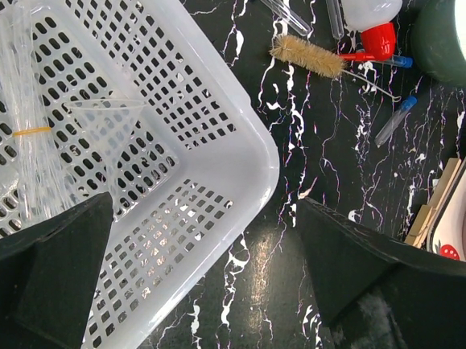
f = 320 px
Input: From which side should air be blown at the red cap at (379, 39) to move it away from the photo's middle, right or left?
Output: left
Input: Suppose a toy car drives from the white basket at (114, 30) straight to the photo's right side. Does it have to cross the middle of the photo?
Output: yes
